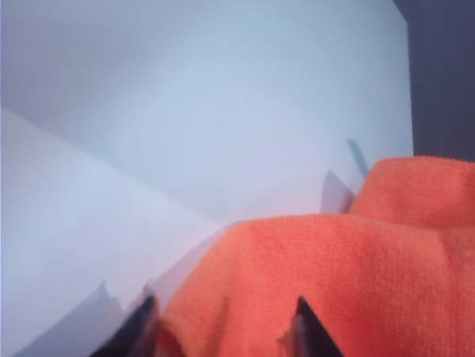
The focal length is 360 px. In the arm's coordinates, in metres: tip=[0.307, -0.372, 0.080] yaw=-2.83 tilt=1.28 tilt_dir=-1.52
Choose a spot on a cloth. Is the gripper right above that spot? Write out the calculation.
Cloth: at (357, 278)
Spot straight below the gripper: (161, 335)
Offset right in the image ~ 0.072 m
Offset up in the image ~ 0.030 m
Image right, in the arm's axes = (cos(yaw), sin(yaw)) = (cos(-2.83), sin(-2.83)) = (-0.952, -0.307)
Image up, in the arm's axes = (-sin(yaw), cos(yaw)) = (0.307, -0.952)
Move = offset right * image right + offset up * image up = 0.072 * (-0.952, -0.307) + 0.030 * (0.307, -0.952) = (-0.059, -0.051) m
Goal = tip + move = (0.307, -0.372) + (-0.059, -0.051) = (0.248, -0.423) m
Length of the move = sqrt((-0.059)**2 + (-0.051)**2) = 0.078 m
Lined up (within 0.02 m)? 0.078 >= 0.02, so no
